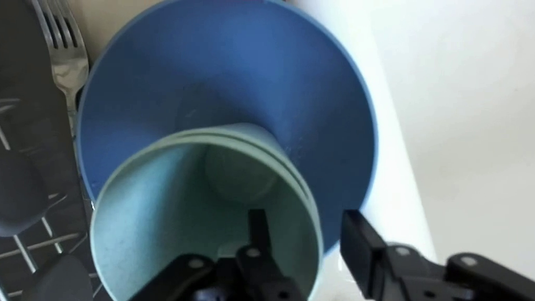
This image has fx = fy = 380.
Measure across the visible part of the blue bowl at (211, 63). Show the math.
Real size ≈ 16.0 cm
Edge pixels: (89, 78), (376, 141)
Size in pixels = √((376 − 89)² + (141 − 78)²) = 294 px
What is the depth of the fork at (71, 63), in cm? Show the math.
Real size ≈ 2.5 cm
Edge pixels: (52, 69), (87, 59)
Size in pixels = √((87 − 52)² + (69 − 59)²) = 36 px
Depth = focal length × real size ÷ size in pixels = 380 × 2.5 ÷ 36 = 26.4 cm
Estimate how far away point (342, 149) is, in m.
0.225
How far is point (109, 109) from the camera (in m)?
0.231
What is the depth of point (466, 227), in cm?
45.5
